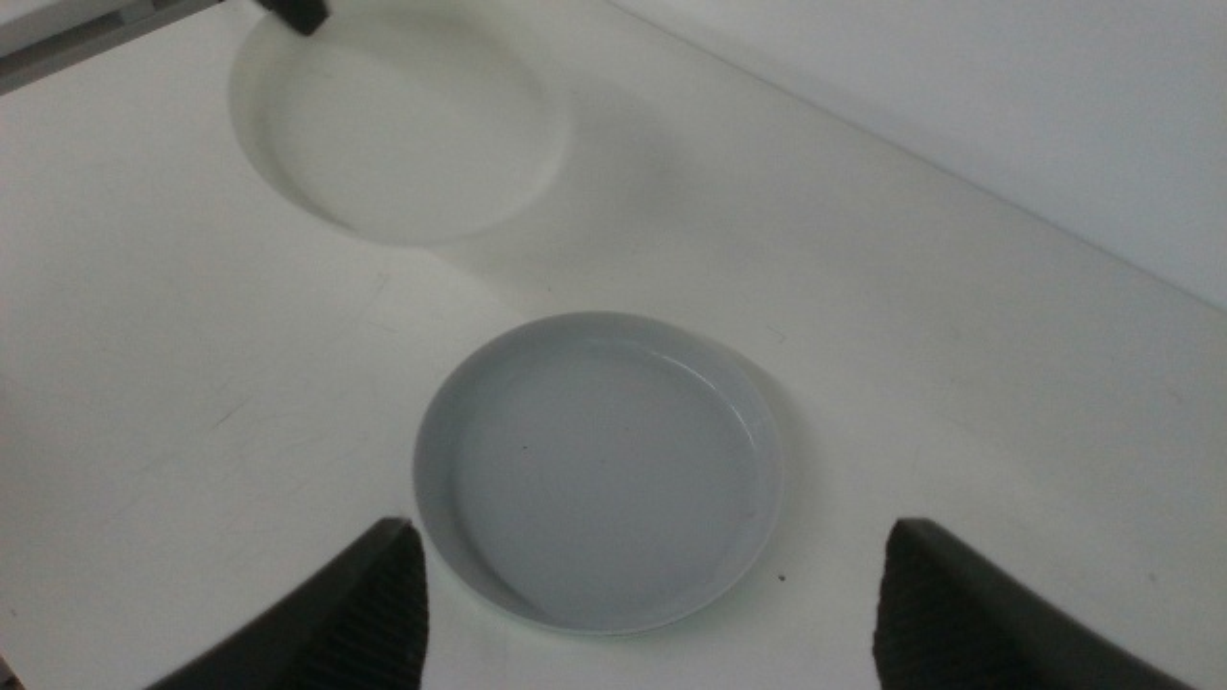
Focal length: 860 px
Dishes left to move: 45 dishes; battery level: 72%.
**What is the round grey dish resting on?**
The grey dish is resting on a white surface.

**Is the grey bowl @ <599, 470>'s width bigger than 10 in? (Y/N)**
N

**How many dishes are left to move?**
There are 45 dishes left to move.

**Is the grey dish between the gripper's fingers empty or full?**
It's empty.

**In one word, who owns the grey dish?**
Unknown; the photo can't show who owns it.

